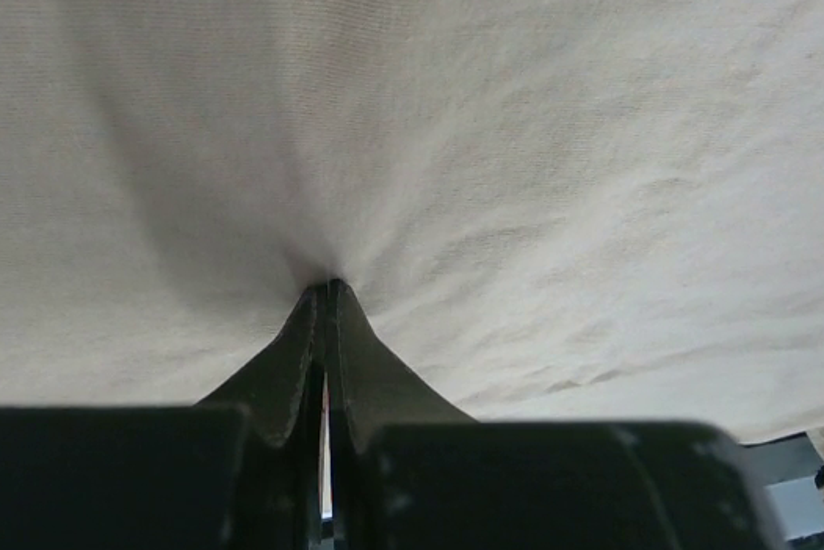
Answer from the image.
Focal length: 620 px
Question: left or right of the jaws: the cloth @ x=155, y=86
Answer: left

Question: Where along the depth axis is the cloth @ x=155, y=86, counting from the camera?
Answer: about 9.0 centimeters

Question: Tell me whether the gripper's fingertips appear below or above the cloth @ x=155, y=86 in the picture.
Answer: below

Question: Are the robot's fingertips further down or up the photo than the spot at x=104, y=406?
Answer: up

